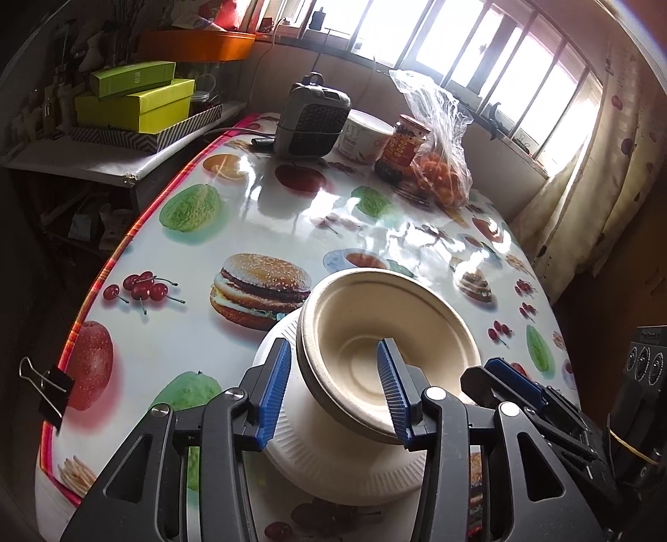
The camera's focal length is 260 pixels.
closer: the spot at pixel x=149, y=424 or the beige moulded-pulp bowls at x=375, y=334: the spot at pixel x=149, y=424
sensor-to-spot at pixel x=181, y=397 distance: 15.1 cm
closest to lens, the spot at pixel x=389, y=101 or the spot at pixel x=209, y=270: the spot at pixel x=209, y=270
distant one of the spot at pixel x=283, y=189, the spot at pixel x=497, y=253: the spot at pixel x=497, y=253
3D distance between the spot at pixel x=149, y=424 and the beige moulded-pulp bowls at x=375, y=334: 16.3 cm
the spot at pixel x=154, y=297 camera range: 18.7 cm
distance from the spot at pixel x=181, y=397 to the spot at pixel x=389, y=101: 77.3 cm
